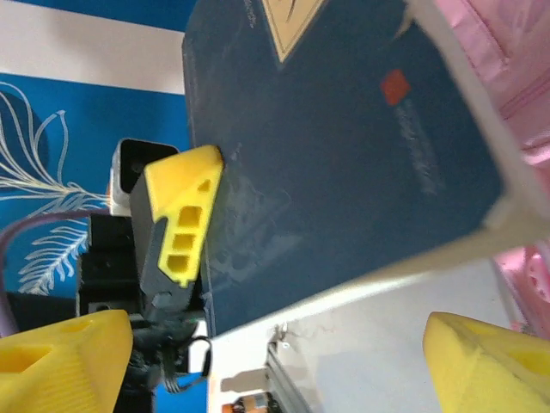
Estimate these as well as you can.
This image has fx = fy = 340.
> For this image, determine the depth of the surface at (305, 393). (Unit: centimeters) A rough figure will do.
Depth: 54 centimeters.
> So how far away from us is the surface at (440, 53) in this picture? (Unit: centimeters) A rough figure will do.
Around 7 centimeters.
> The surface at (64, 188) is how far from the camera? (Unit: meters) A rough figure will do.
0.56 meters from the camera.
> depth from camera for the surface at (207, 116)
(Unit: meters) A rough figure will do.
I'd say 0.17 meters.
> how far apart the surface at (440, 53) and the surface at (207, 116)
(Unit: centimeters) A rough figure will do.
About 12 centimeters apart.
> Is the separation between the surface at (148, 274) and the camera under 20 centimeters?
Yes
